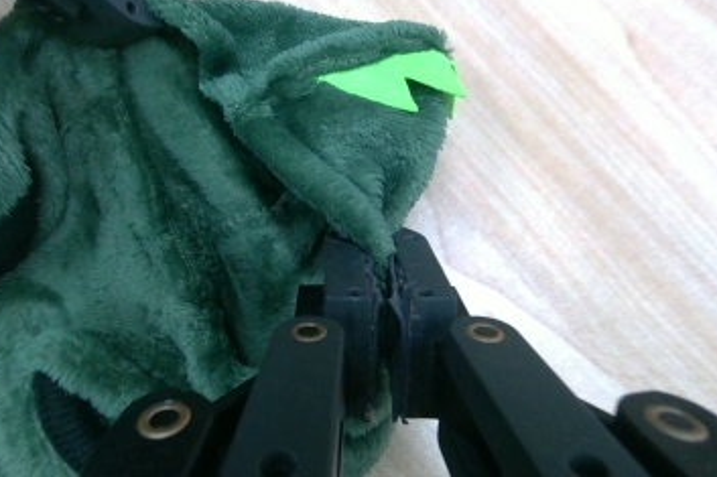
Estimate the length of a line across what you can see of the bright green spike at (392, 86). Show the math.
Physical span ≈ 1.1 cm
Edges: (385, 60), (398, 108)
Apparent span = √((398 − 385)² + (108 − 60)²) = 50 px
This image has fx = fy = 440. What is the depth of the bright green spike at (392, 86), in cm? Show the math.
Distance = focal length × physical span / apparent span = 440 × 1.1 / 50 = 9.7 cm
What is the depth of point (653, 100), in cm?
15.7
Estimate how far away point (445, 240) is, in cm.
14.6
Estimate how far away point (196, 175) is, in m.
0.11
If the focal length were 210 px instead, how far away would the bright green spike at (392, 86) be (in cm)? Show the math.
Distance = focal length × physical span / apparent span = 210 × 1.1 / 50 = 4.6 cm
